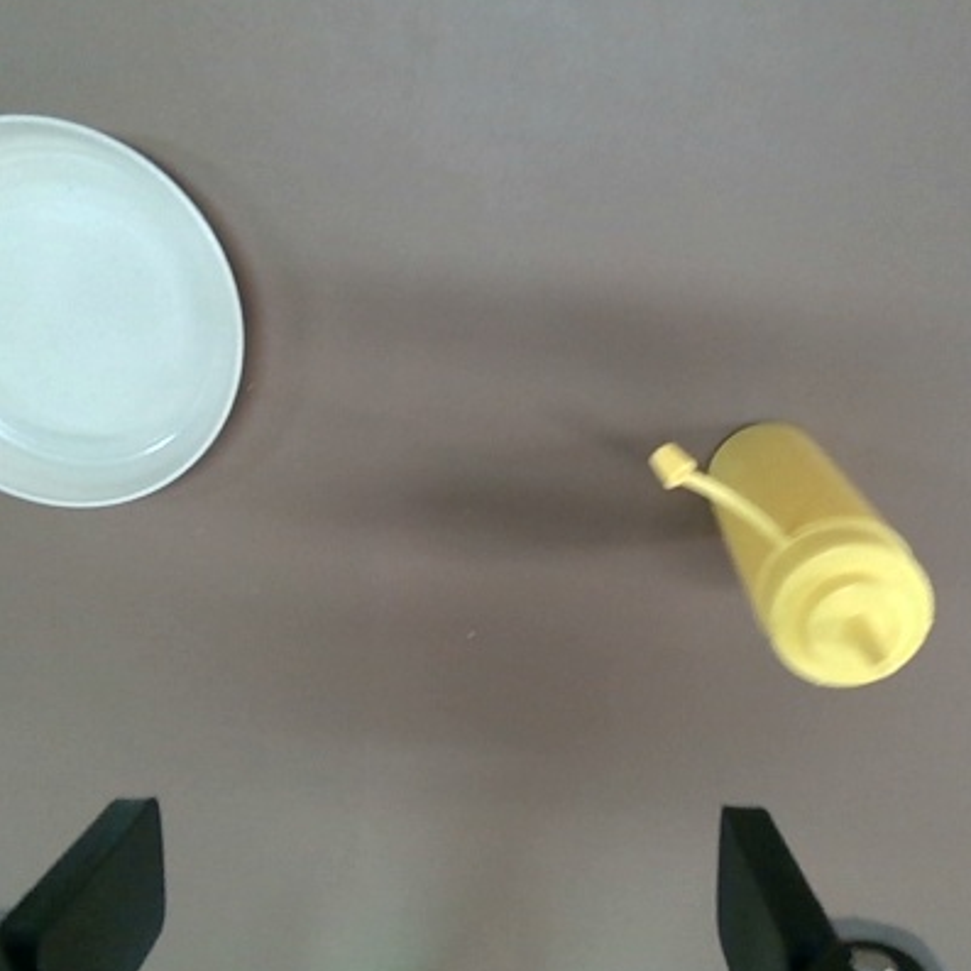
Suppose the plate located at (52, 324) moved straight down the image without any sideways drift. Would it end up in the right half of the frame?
no

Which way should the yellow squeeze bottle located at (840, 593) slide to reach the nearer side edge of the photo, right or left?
right

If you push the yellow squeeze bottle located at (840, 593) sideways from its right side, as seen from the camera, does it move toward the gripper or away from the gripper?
toward the gripper

